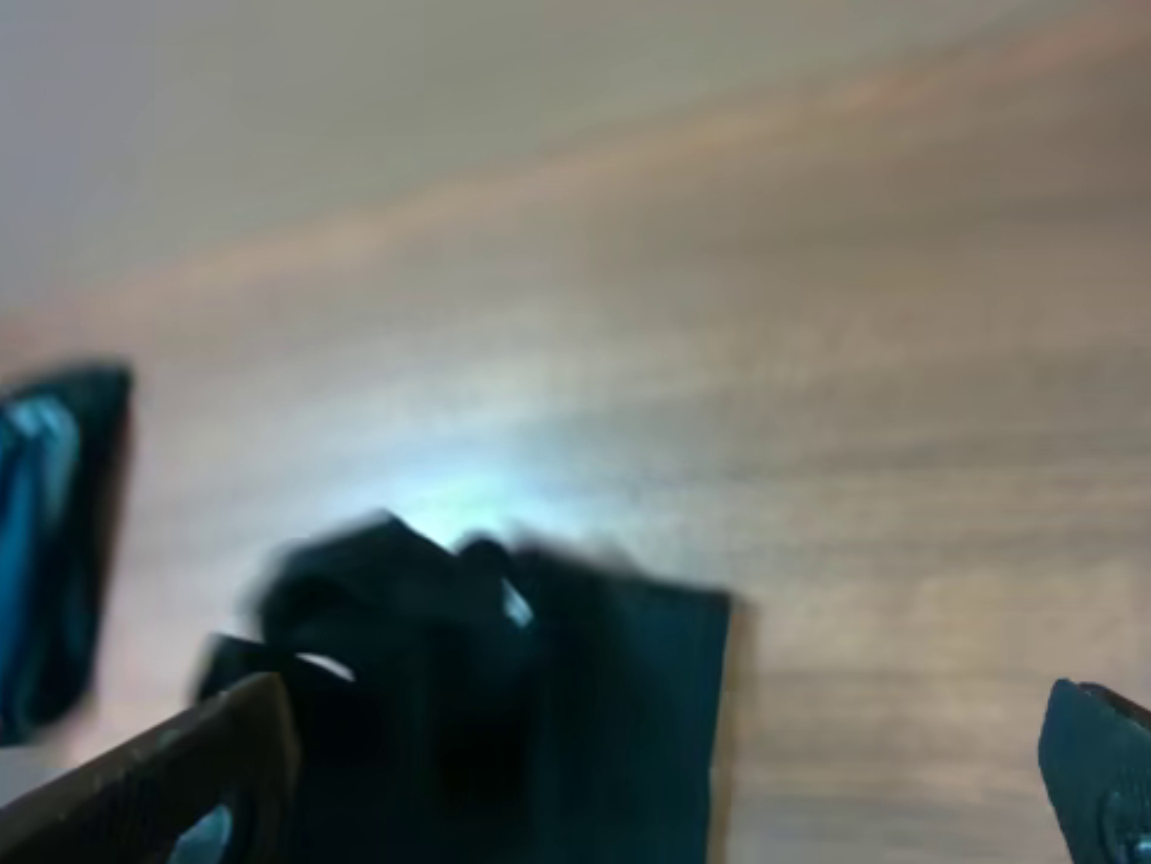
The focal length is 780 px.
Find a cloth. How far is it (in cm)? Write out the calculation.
Position in the image: (25, 445)
Edge pixels: (27, 387), (27, 737)
Size in pixels = 737 - 387 = 350 px
Real size ≈ 24.9 cm
Depth = focal length * real size / size in pixels = 780 * 24.9 / 350 = 55.5 cm
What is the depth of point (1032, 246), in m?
0.389
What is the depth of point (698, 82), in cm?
45.0
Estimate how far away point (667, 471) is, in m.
0.429
